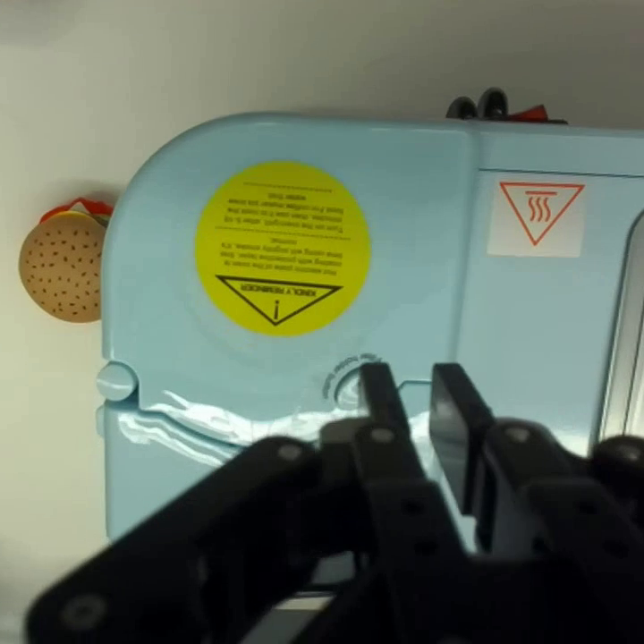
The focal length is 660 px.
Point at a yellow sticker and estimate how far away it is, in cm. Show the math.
Position in the image: (283, 235)
Opposite edges: (195, 248), (369, 248)
Size in the image = 369 - 195 = 174 px
Physical size ≈ 6.4 cm
Distance from the camera = focal length · physical size / size in the image = 660 · 6.4 / 174 = 24.3 cm
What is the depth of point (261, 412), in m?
0.26
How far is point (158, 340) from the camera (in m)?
0.25
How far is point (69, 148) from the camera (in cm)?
43.4
